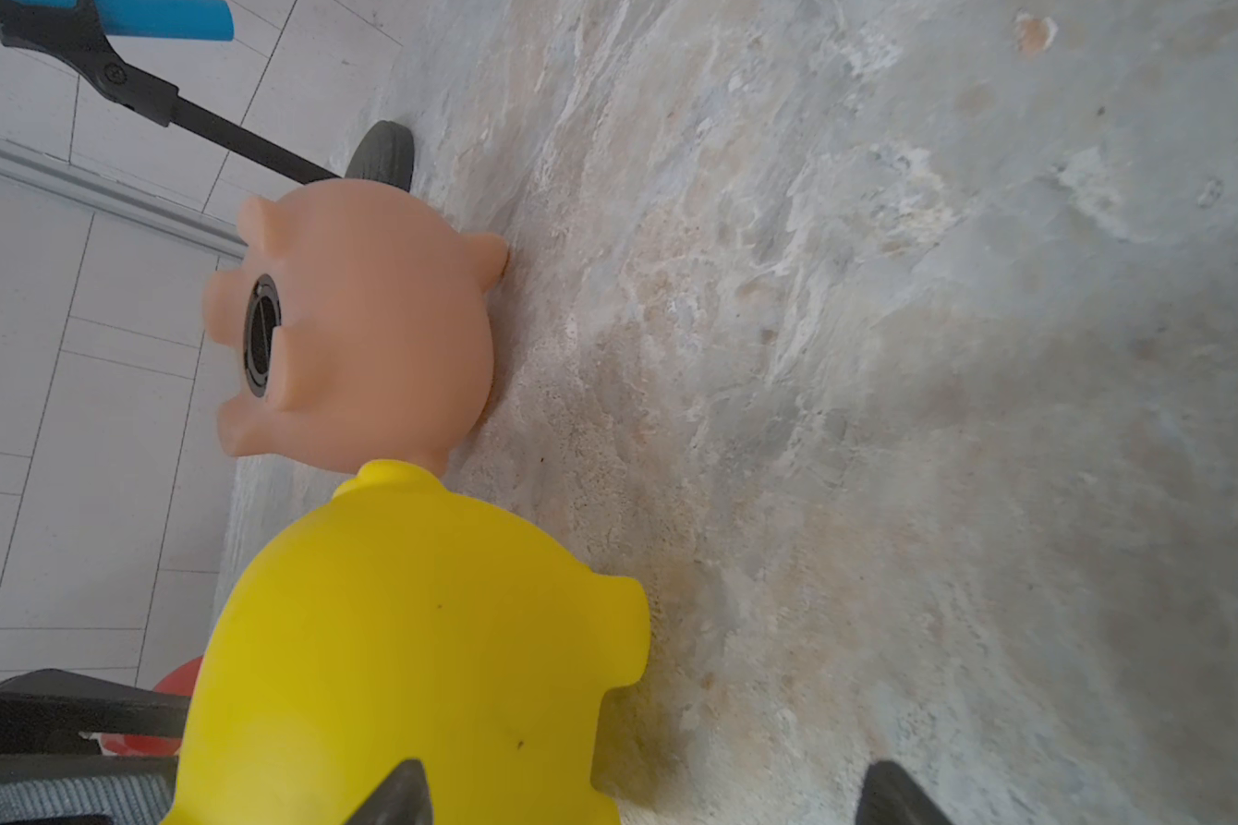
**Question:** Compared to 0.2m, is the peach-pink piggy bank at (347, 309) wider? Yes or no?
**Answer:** No.

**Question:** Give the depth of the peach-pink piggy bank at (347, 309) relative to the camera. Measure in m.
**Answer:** 0.227m.

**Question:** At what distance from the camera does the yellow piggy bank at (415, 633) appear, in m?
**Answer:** 0.139m.

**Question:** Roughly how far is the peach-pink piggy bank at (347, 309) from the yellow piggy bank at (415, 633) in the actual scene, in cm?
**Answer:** 13.3cm.

